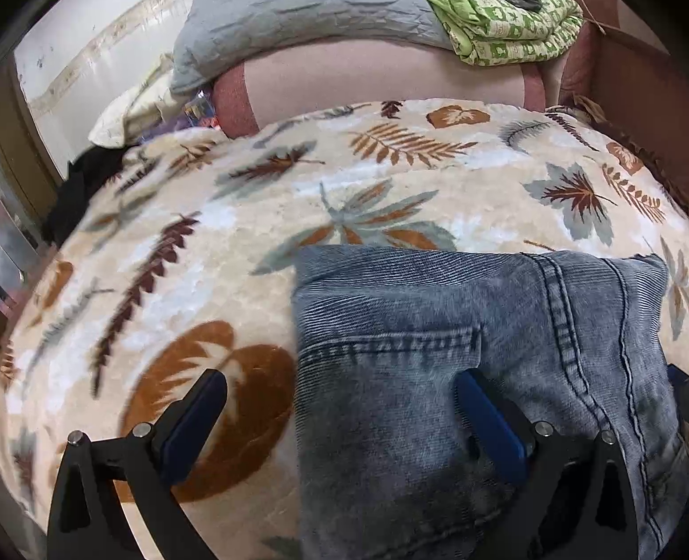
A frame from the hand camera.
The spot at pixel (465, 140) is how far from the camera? Depth: 31.4 cm.
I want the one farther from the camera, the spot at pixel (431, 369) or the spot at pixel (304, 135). My answer is the spot at pixel (304, 135).
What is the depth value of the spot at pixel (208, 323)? 17.5 cm from the camera.
